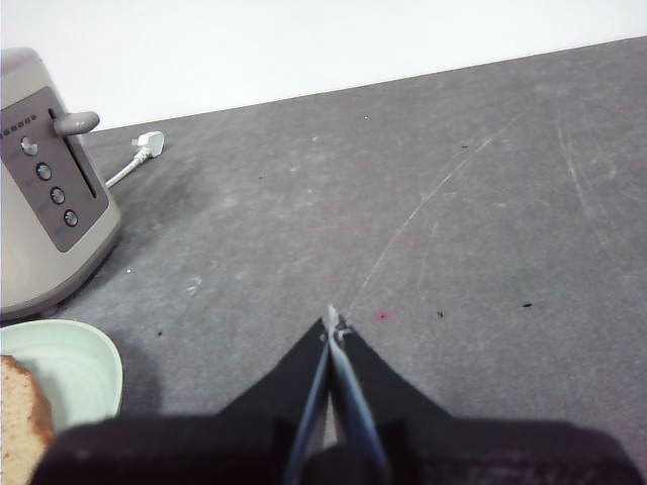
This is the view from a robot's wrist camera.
> Of the spot at 381,124 and the spot at 65,184, which is a longer way from the camera?
the spot at 381,124
> Depth of the spot at 84,355 from the viewer? No need to be exact. Don't use digits.
thirty-one centimetres
> Does the spot at 292,28 sit beyond the 30 centimetres mark from the camera? Reply YES or NO.
YES
> Camera-wise, the spot at 17,383 or the spot at 387,63, which is closer?
the spot at 17,383
> What's the depth of the spot at 119,284 in this frame? No need to be exact. Don't use digits.
thirty-nine centimetres
> Compute the norm of the vector from the spot at 387,63 to the spot at 381,124. No need to be exact. Don't use digits.
twenty centimetres
